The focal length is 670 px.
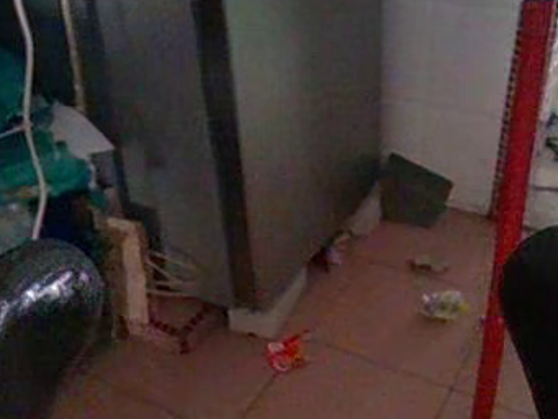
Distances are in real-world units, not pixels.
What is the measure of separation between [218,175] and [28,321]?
1027 millimetres

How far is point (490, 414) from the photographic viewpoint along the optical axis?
726 mm

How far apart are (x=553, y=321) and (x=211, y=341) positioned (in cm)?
123.7

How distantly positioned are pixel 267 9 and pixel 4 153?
0.453m

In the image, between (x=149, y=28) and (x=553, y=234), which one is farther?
(x=149, y=28)

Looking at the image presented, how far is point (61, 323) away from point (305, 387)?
3.748 feet

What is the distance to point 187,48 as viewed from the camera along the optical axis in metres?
1.004

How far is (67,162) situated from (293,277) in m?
0.548

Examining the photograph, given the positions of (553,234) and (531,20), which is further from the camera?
(531,20)

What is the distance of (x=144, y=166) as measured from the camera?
3.866 feet

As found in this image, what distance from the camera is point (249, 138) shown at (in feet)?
3.536

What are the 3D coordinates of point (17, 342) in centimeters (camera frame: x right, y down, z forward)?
(-3.0, 1.5, 7.5)

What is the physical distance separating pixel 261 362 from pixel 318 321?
0.510 ft

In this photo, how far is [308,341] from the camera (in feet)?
4.210

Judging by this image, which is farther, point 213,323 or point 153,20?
point 213,323

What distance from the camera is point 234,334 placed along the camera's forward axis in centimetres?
130.4

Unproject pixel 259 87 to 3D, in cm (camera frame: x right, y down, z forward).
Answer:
(-3.2, -19.5, 107.5)

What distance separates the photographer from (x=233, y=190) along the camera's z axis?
1.102m

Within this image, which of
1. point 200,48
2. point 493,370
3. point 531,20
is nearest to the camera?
point 531,20

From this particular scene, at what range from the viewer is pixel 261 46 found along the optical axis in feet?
3.463

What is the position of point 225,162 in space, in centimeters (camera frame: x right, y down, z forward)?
(-8.8, -7.5, 107.8)

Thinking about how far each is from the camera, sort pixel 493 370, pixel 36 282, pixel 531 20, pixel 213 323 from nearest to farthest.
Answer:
pixel 36 282
pixel 531 20
pixel 493 370
pixel 213 323

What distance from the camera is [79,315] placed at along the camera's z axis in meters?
0.090
